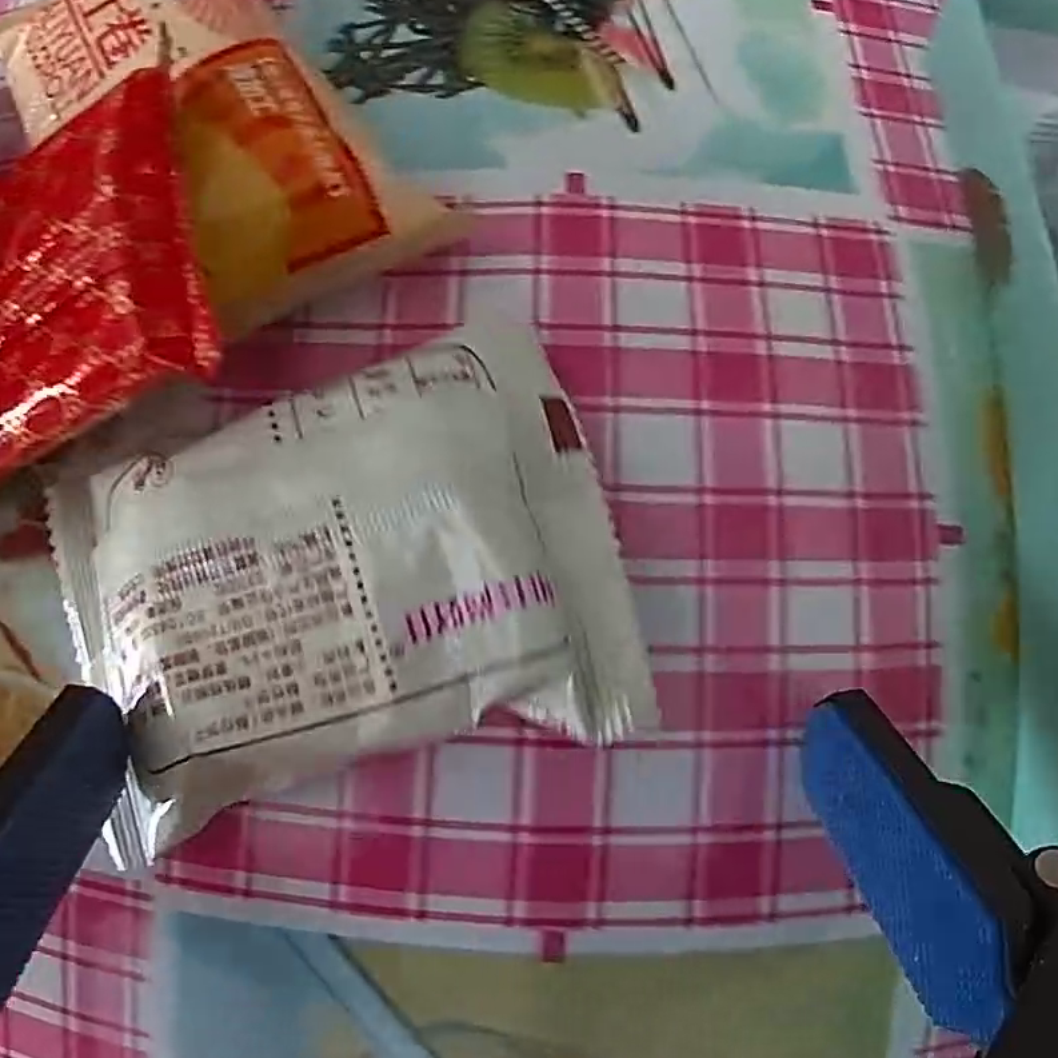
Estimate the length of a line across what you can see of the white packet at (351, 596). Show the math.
Physical size ≈ 5.2 cm
Edges: (295, 395), (395, 748)
Apparent size = √((395 − 295)² + (748 − 395)²) = 367 px
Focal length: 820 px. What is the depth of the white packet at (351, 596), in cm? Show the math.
Distance = focal length × physical size ÷ apparent size = 820 × 5.2 ÷ 367 = 11.6 cm
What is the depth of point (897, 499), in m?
0.123
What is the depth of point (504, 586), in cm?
10.9
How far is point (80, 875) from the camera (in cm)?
11.1
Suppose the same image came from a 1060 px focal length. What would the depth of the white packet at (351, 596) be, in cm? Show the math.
Distance = focal length × physical size ÷ apparent size = 1060 × 5.2 ÷ 367 = 15.0 cm
